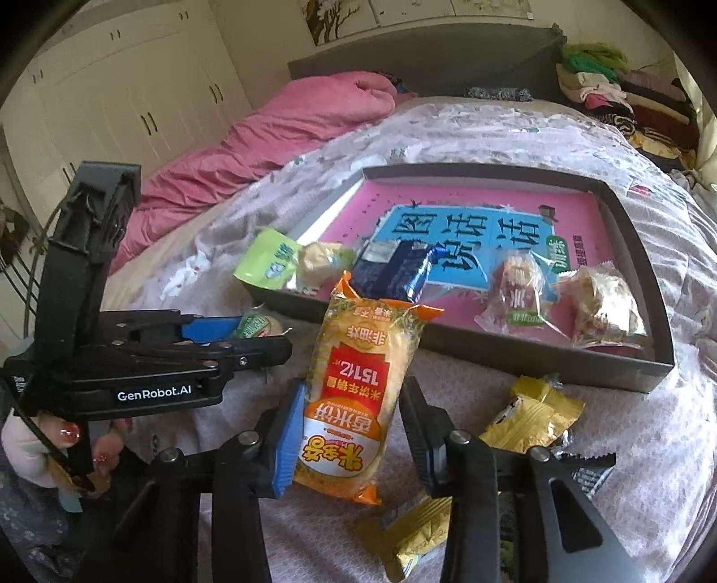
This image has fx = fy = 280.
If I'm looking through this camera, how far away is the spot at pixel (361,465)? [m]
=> ~0.100 meters
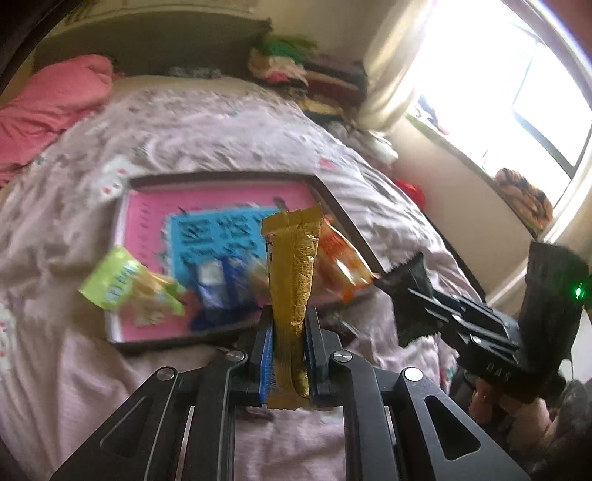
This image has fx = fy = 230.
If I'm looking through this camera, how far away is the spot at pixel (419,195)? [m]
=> ~1.420 meters
